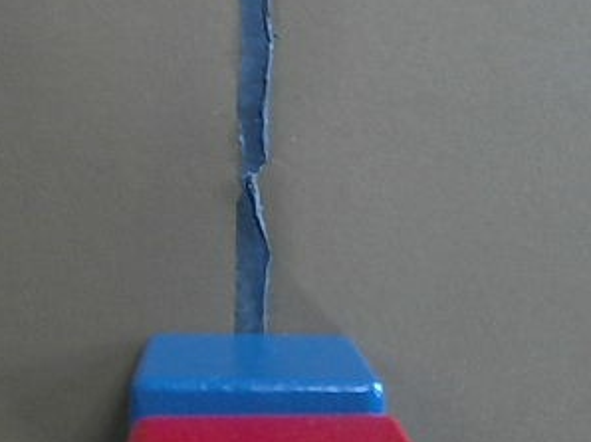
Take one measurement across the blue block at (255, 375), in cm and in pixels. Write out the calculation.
Physical size ≈ 5.0 cm
Endpoints: (134, 382), (371, 370)
Apparent size = sqrt((371 - 134)^2 + (382 - 370)^2) = 237 px
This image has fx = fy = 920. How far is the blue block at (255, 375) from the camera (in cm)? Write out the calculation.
Depth = focal length * physical size / apparent size = 920 * 5.0 / 237 = 19.4 cm
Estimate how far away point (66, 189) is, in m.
0.230
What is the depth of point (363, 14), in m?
0.232
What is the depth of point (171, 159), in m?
0.230
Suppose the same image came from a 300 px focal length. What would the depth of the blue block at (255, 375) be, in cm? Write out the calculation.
Depth = focal length * physical size / apparent size = 300 * 5.0 / 237 = 6.3 cm
